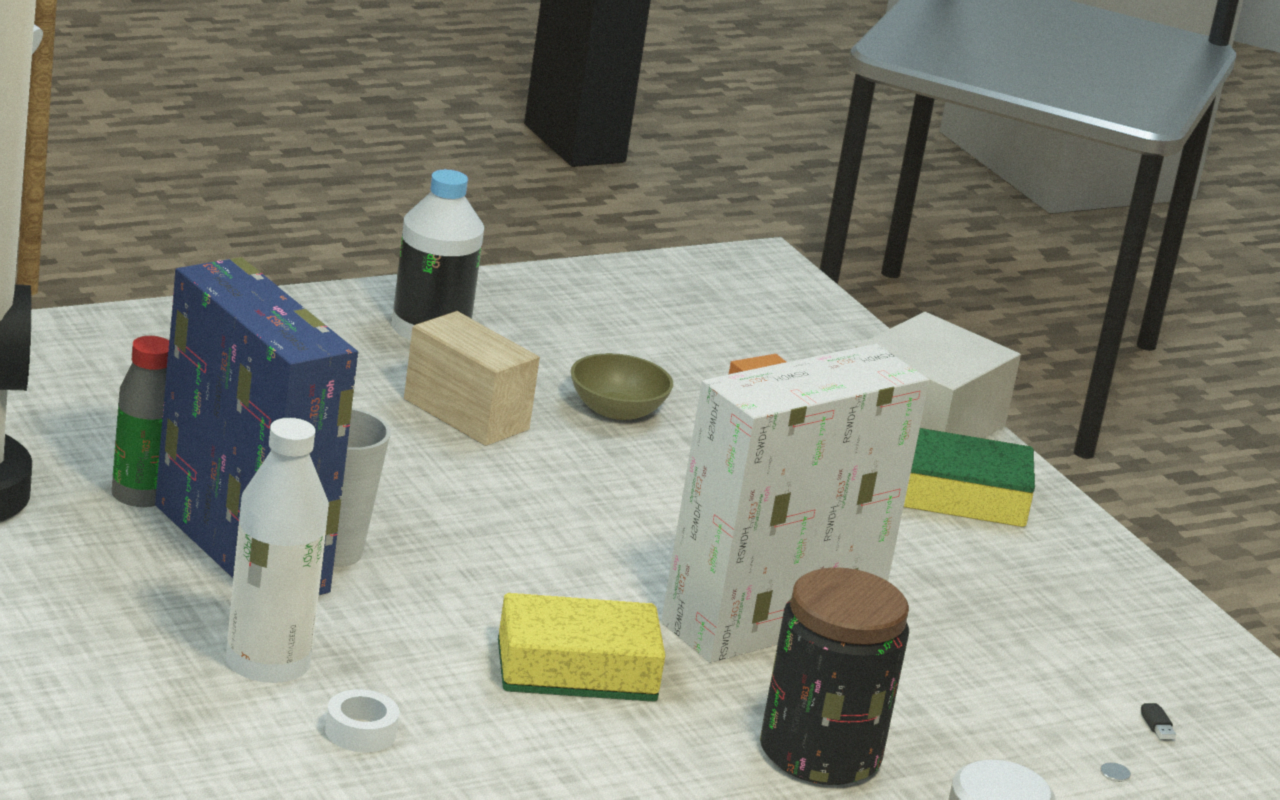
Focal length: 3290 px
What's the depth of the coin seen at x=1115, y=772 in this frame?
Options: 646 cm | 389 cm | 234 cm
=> 234 cm
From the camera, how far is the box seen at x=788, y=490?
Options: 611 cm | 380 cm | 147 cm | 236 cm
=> 236 cm
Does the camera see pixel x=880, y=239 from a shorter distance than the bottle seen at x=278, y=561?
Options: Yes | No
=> No
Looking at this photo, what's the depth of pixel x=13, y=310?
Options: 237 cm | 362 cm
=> 237 cm
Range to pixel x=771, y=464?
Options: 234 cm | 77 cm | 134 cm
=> 234 cm
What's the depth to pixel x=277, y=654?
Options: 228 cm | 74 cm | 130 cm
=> 228 cm
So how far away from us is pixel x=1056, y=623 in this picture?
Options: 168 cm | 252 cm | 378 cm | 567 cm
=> 252 cm
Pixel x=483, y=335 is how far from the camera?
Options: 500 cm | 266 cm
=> 266 cm
